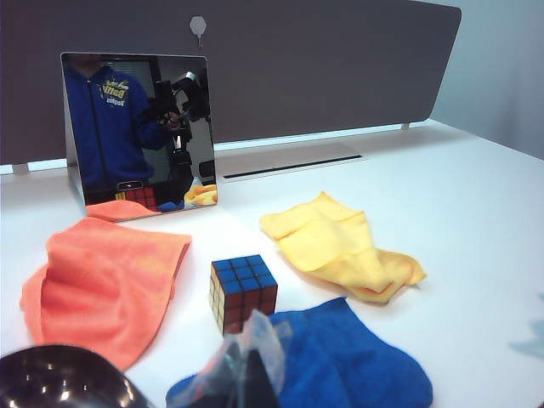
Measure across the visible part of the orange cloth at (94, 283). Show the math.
Actual size: about 13.5 cm
Edges: (41, 268), (166, 305)
Size in pixels = sqrt((166 - 41)^2 + (305 - 268)^2) = 130 px
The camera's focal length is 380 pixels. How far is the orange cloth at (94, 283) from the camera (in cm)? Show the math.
Depth = focal length * actual size / size in pixels = 380 * 13.5 / 130 = 39.5 cm
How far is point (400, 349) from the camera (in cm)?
39.2
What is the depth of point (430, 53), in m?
1.08
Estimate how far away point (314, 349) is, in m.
0.36
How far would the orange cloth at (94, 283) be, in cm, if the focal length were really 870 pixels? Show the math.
Depth = focal length * actual size / size in pixels = 870 * 13.5 / 130 = 90.3 cm
